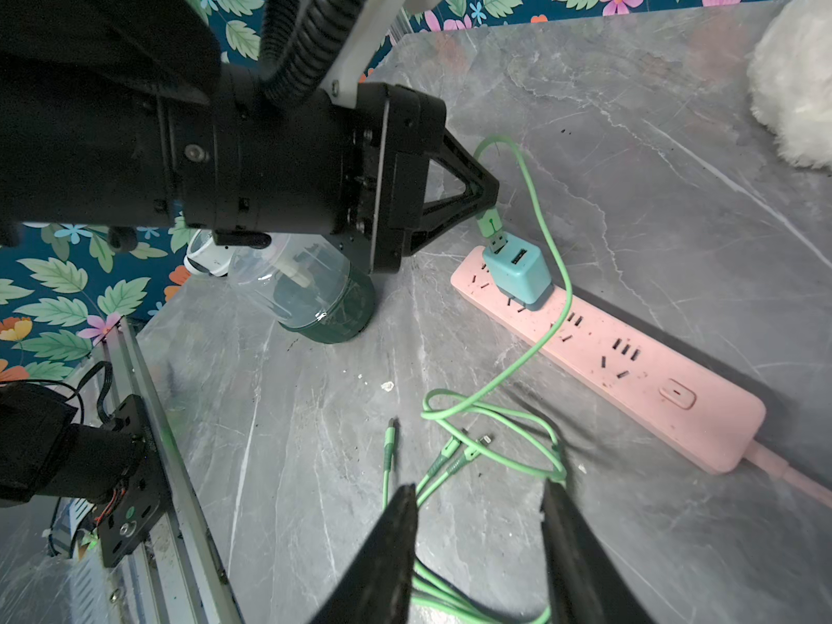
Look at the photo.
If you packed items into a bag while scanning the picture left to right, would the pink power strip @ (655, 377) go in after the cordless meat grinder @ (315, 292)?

yes

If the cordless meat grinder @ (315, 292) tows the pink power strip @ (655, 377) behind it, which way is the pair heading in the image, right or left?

left

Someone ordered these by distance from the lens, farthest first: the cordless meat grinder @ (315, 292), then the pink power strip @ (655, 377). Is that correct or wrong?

correct

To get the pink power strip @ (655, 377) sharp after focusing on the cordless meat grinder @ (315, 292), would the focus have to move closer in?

yes

